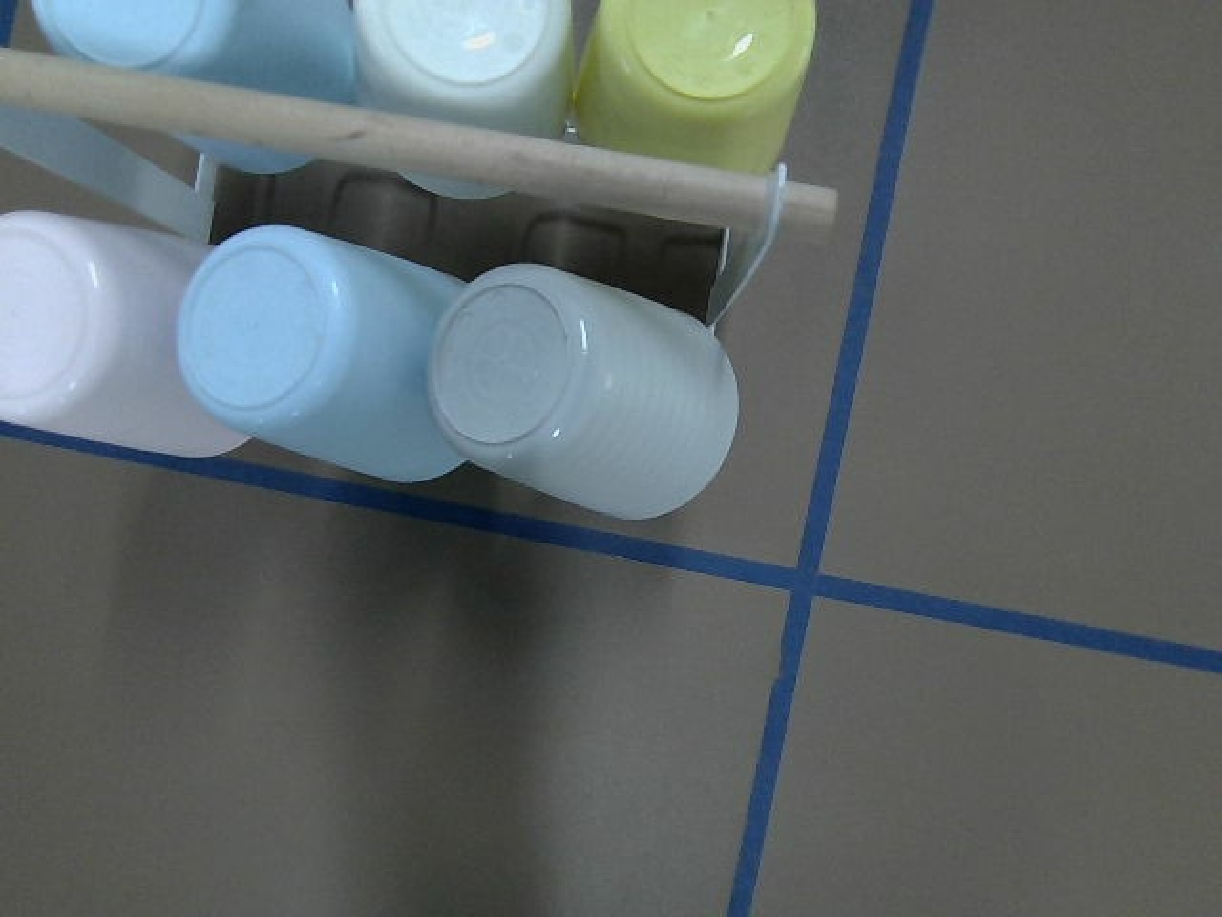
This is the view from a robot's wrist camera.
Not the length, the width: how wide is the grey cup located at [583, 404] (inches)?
About 2.4 in, judging by the image.
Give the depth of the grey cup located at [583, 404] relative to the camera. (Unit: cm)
Around 23.0 cm.
